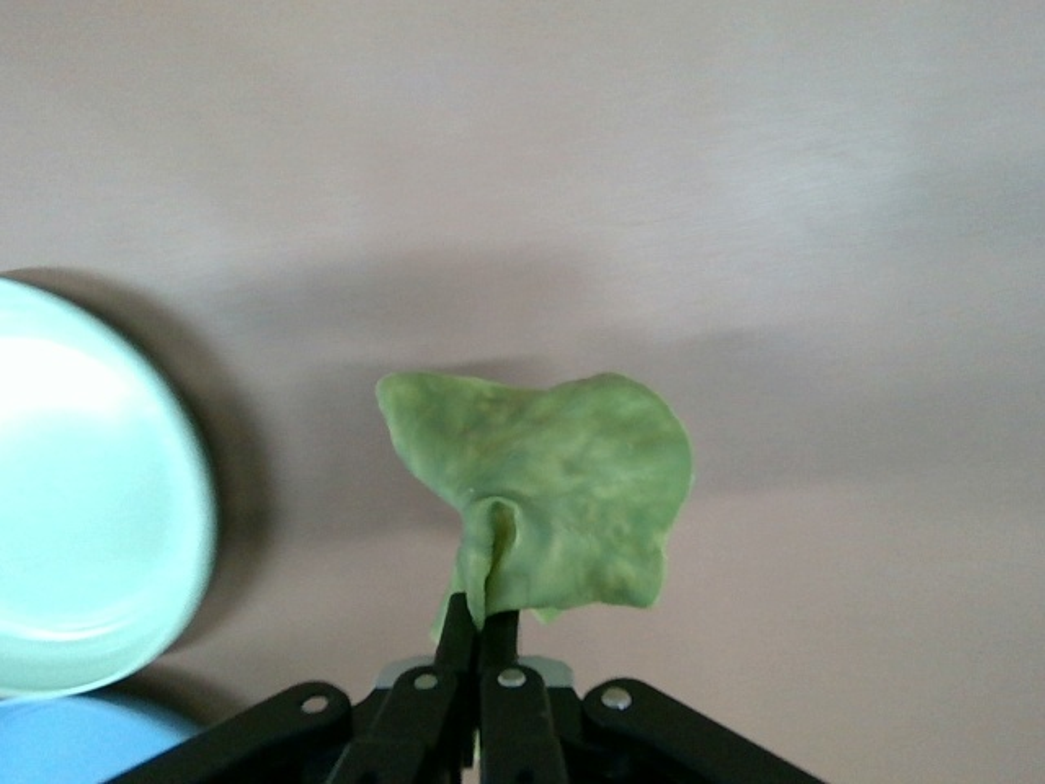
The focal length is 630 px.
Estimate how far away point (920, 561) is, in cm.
28.9
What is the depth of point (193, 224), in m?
0.272
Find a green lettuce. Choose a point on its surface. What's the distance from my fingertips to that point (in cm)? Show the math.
Where the fingertips would meet: pixel (484, 624), depth ≈ 16.4 cm
Green lettuce: pixel (567, 477), depth ≈ 15.8 cm
Ahead = object depth - fingertip depth = 15.8 - 16.4 = -0.6 cm
Right of the fingertips ≈ 2.1 cm
Down from the fingertips ≈ -3.9 cm
Total distance = √(ahead² + right² + down²) = √((-0.6)² + 2.1² + (-3.9)²) = 4.5 cm
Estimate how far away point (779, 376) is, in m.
0.274
